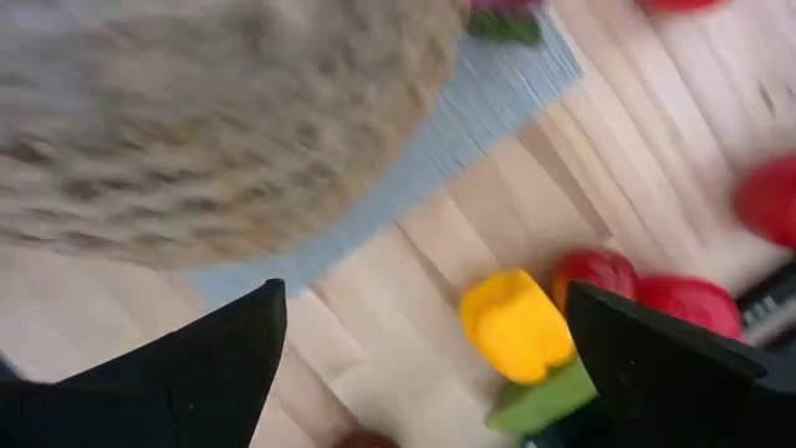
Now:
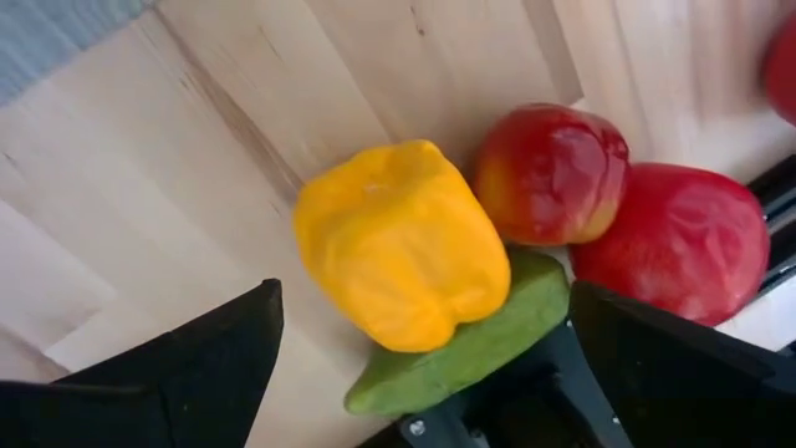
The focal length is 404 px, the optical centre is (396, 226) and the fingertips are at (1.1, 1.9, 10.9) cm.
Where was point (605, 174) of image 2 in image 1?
[619, 284]
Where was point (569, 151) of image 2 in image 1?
[597, 273]
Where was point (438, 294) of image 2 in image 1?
[536, 349]
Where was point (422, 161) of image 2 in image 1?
[520, 281]
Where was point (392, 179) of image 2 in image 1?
[506, 289]
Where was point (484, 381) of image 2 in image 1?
[575, 418]
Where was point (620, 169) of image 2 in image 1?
[628, 282]
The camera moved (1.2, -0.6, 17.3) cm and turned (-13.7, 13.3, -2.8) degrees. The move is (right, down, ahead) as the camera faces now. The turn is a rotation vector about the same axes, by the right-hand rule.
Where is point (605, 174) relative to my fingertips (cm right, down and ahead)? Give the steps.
In image 1: (619, 284)
Lens distortion: small
With the camera's turn undone = (619, 284) rotated by (13.7, -13.3, 2.8) degrees = (507, 193)
Parallax in x = 507 − 605 = -98 px
Pixels from centre = 507 − 396 = 111 px
Depth = (focal length × move right − pixels from centre × move ahead) ÷ parallax = (404 × 1.2 − 111 × 17.3) ÷ (-98) = (484.8 − 1920.3) ÷ (-98) = -1435.5 ÷ (-98) = 14.6 cm
Right of the camera = (x − centre x) × depth ÷ focal length = (605 − 396) × 14.6 ÷ 404 = 7.6 cm
Down from the camera = (y − centre y) × depth ÷ focal length = (174 − 226) × 14.6 ÷ 404 = -1.9 cm
From the fingertips = (right, down, depth) − fingertips = (7.6, -1.9, 14.6) − (1.1, 1.9, 10.9) = (6.5, -3.8, 3.7) cm
If I closed now, would that point be between the fingertips? no
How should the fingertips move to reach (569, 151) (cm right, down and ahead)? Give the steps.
In image 1: (597, 273)
Lens distortion: small
With the camera's turn undone = (597, 273) rotated by (13.7, -13.3, 2.8) degrees = (490, 182)
Parallax in x = 490 − 569 = -79 px
Pixels from centre = 490 − 396 = 94 px
Depth = (focal length × move right − pixels from centre × move ahead) ÷ parallax = (404 × 1.2 − 94 × 17.3) ÷ (-79) = (484.8 − 1626.2) ÷ (-79) = -1141.4 ÷ (-79) = 14.4 cm
Right of the camera = (x − centre x) × depth ÷ focal length = (569 − 396) × 14.4 ÷ 404 = 6.2 cm
Down from the camera = (y − centre y) × depth ÷ focal length = (151 − 226) × 14.4 ÷ 404 = -2.7 cm
From the fingertips = (right, down, depth) − fingertips = (6.2, -2.7, 14.4) − (1.1, 1.9, 10.9) = (5.1, -4.6, 3.5) cm
If I closed now, would that point be between the fingertips? no
